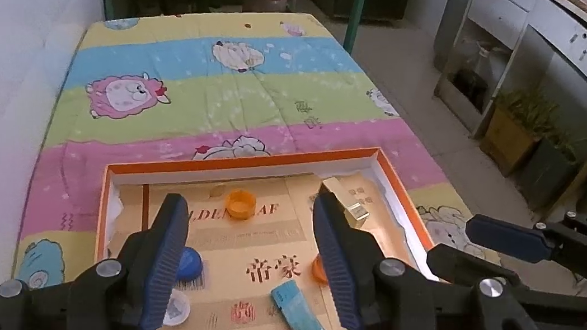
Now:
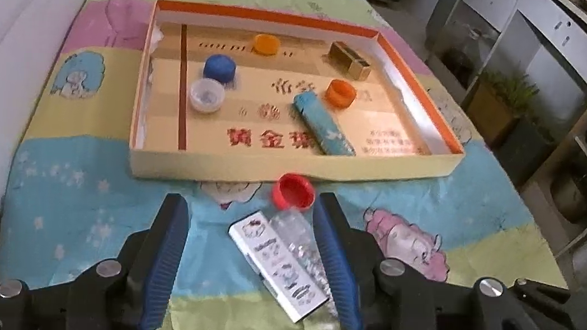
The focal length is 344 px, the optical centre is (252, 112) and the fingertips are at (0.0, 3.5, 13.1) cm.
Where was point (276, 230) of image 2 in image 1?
out of view
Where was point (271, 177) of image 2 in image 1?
out of view
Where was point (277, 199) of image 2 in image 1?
out of view
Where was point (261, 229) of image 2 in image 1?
out of view
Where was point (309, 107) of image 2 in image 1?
[288, 305]
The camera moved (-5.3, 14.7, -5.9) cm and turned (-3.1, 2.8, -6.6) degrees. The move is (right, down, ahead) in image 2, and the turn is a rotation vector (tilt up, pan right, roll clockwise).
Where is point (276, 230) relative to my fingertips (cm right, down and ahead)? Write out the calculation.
Same point in image 1: out of view, so can't triangulate
Depth ≈ 21.7 cm
Right of the camera ≈ 1.6 cm
Down from the camera ≈ 7.7 cm
From the fingertips = (right, down, depth) - fingertips = (1.6, 7.7, 21.7) - (0.0, 3.5, 13.1) = (1.6, 4.2, 8.6) cm
Is that point where the fingertips would close? no
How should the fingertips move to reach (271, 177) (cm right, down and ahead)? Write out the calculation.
Same point in image 1: out of view, so can't triangulate
Depth ≈ 24.9 cm
Right of the camera = (x - centre x) * depth / focal length = (271 - 252) * 24.9 / 344 = 1.4 cm
Down from the camera = (y - centre y) * depth / focal length = (177 - 112) * 24.9 / 344 = 4.7 cm
From the fingertips = (right, down, depth) - fingertips = (1.4, 4.7, 24.9) - (0.0, 3.5, 13.1) = (1.4, 1.2, 11.8) cm
Is that point where the fingertips would close? no
